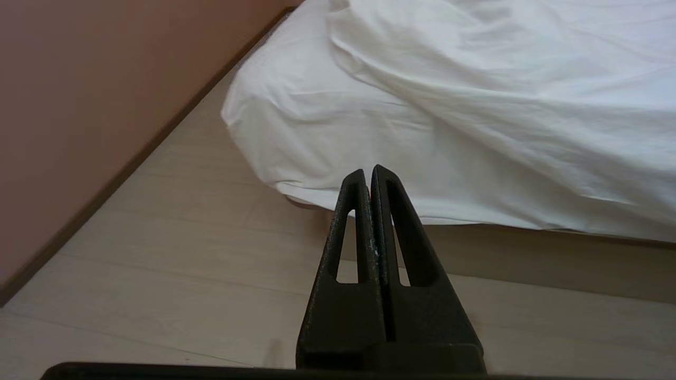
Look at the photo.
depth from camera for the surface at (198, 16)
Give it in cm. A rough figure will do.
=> Its depth is about 168 centimeters.
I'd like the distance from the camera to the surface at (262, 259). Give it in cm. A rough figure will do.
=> 103 centimeters, roughly.
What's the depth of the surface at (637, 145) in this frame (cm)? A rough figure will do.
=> Its depth is about 45 centimeters.
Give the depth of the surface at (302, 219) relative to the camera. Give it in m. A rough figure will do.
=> About 1.13 meters from the camera.
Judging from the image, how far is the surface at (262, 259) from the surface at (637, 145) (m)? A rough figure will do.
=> Close to 0.89 meters.
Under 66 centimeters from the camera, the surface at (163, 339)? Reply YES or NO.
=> NO
